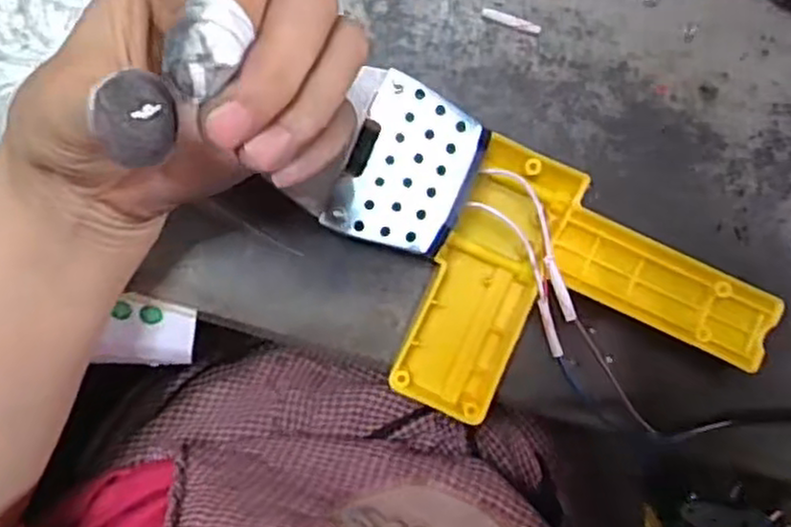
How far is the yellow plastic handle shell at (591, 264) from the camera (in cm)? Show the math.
Opposite edges: (451, 232), (756, 372)
Actual size: about 14.7 cm
Size in the image = sqrt((756 - 451)^2 + (372 - 232)^2) = 336 px
Focal length: about 750 px
Distance from the camera = focal length * actual size / size in the image = 750 * 14.7 / 336 = 32.8 cm
